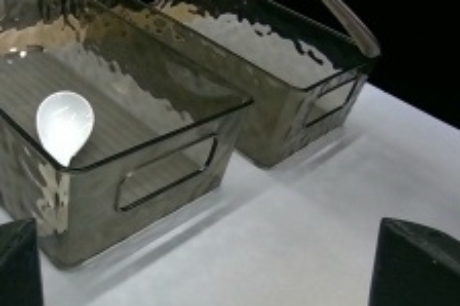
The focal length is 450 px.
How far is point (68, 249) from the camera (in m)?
0.248
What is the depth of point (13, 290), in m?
0.081
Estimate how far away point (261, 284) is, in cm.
28.3
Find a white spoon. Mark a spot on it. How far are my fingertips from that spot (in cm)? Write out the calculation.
Where the fingertips would meet: pixel (210, 241), depth ≈ 11.4 cm
White spoon: pixel (64, 113), depth ≈ 34.0 cm
Ahead = object depth - fingertip depth = 34.0 - 11.4 = 22.6 cm
Right of the fingertips ≈ -9.2 cm
Down from the fingertips ≈ -8.2 cm
Total distance = sqrt(ahead^2 + right^2 + down^2) = sqrt(22.6^2 + (-9.2)^2 + (-8.2)^2) = 25.7 cm
